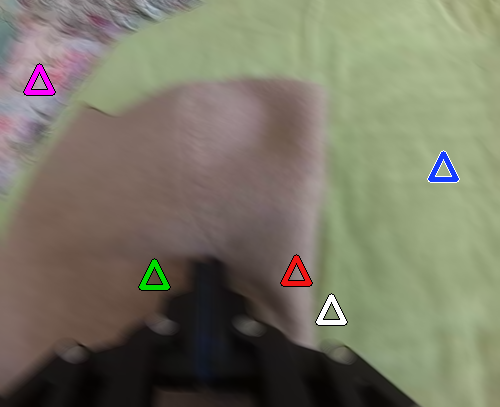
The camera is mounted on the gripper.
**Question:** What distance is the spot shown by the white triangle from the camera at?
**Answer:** About 13.3 cm

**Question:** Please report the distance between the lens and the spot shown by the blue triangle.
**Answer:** About 14.6 cm

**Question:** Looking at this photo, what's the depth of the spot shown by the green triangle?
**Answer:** About 10.6 cm

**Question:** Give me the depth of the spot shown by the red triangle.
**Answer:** About 9.4 cm

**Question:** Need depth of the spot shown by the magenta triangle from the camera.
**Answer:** About 41.8 cm

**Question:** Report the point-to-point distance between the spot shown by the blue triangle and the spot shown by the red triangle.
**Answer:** About 12.3 cm

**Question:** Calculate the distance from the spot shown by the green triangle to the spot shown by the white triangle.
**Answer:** About 8.6 cm

